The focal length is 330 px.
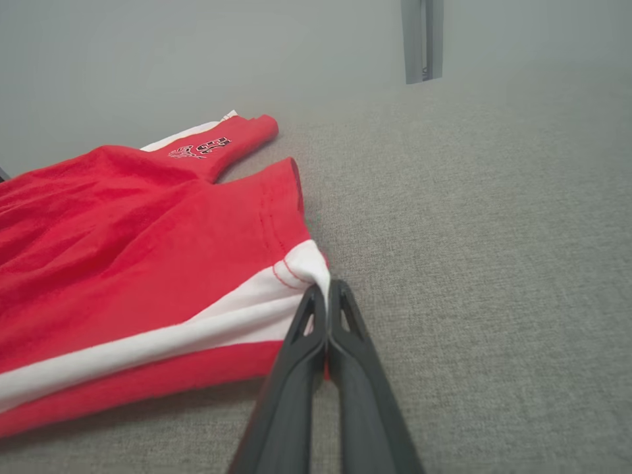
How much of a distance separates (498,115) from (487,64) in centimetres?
44.7

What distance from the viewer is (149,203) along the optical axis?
0.753 ft

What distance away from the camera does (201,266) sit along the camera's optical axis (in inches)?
6.84

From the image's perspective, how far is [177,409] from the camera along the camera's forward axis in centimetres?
13.6

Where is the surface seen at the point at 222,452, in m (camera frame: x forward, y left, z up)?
(0.120, 0.037, -0.084)

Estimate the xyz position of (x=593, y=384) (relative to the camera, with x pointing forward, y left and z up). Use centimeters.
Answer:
(10.9, -10.0, -5.3)

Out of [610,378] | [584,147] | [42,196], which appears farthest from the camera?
[42,196]

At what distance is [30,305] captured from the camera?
18.8 cm

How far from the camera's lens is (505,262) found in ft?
0.49

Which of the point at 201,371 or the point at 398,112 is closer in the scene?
the point at 201,371

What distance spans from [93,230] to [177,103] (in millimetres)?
535

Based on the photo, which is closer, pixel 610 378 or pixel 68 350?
pixel 610 378

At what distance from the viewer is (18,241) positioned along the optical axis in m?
0.24

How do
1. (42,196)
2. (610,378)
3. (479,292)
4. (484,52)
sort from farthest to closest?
(484,52) → (42,196) → (479,292) → (610,378)

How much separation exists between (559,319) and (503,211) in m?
0.07

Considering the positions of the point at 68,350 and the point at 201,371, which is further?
the point at 68,350

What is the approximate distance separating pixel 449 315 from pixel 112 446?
0.16 metres

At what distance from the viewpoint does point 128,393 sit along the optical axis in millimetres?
127

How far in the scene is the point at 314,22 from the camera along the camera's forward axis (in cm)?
56.9

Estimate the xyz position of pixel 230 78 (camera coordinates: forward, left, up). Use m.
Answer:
(0.633, 0.161, 0.295)

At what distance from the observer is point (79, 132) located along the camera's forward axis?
0.71 m

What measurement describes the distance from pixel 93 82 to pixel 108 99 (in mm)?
36
